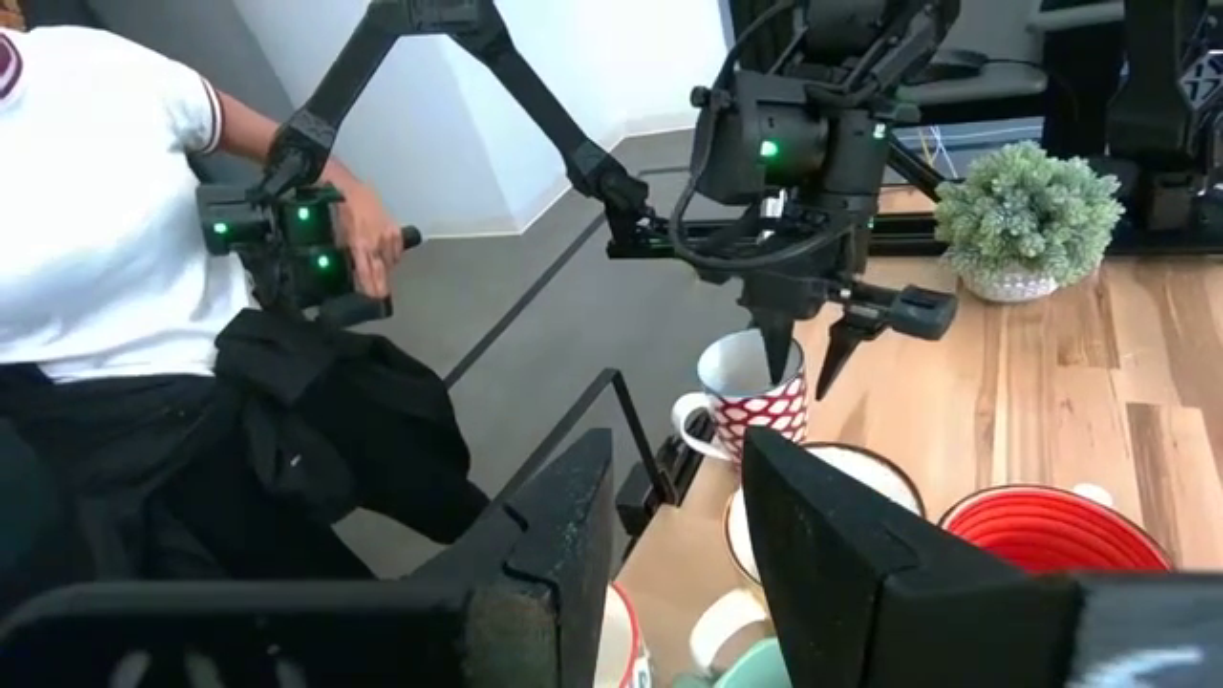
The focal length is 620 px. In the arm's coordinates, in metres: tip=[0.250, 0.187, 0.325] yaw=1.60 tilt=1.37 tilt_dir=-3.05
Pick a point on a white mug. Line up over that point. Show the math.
White mug: pixel (746, 402)
Where the gripper would land: below the image
Offset right in the image: about 0.018 m
Offset up in the image: about 0.283 m
Image right, in the arm's axes = (cos(yaw), sin(yaw)) = (cos(1.60), sin(1.60)) = (-0.029, 1.000)
Image up, in the arm's axes = (-sin(yaw), cos(yaw)) = (-1.000, -0.029)
Move = offset right * image right + offset up * image up = 0.018 * (-0.029, 1.000) + 0.283 * (-1.000, -0.029) = (-0.284, 0.010) m
Goal = tip + move = (0.250, 0.187) + (-0.284, 0.010) = (-0.034, 0.197) m
Distance to move = sqrt((-0.284)^2 + 0.010^2) = 0.284 m
Lined up before moving (within 0.02 m)? 0.284 >= 0.02, so no
